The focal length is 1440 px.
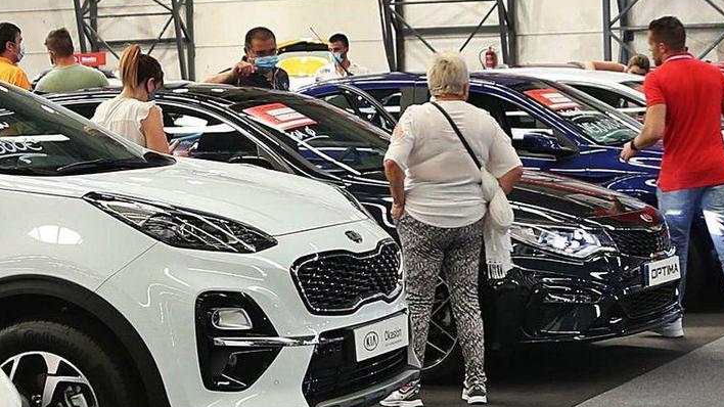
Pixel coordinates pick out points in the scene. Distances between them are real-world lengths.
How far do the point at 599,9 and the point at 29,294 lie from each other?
1893 cm

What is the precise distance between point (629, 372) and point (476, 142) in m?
1.76

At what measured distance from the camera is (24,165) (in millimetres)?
5294

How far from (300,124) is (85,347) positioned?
2.79m

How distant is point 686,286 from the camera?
9.17 metres

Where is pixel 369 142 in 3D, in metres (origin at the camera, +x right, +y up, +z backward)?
(0.04, 0.32, -7.62)

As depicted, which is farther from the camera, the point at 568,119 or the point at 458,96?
the point at 568,119

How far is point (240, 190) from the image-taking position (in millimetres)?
5338

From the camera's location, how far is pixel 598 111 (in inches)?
379

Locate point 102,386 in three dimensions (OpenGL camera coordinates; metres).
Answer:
(-0.87, -0.62, -4.88)

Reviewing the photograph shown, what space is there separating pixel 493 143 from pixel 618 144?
289cm

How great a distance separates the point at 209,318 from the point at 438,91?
2.13 meters

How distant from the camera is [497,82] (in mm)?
9195

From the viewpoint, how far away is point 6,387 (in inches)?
153

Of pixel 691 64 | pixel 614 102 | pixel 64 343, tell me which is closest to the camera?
pixel 64 343

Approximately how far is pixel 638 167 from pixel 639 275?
84.7 inches

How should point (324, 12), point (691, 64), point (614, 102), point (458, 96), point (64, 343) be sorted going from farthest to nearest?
1. point (324, 12)
2. point (614, 102)
3. point (691, 64)
4. point (458, 96)
5. point (64, 343)

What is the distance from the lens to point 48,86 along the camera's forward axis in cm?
989

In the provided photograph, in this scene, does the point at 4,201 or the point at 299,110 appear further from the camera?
the point at 299,110

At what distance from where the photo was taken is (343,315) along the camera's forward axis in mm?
5046

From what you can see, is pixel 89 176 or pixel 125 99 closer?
pixel 89 176

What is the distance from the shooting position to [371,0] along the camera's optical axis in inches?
960

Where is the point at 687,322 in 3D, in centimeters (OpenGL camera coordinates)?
(201, -73, -889)
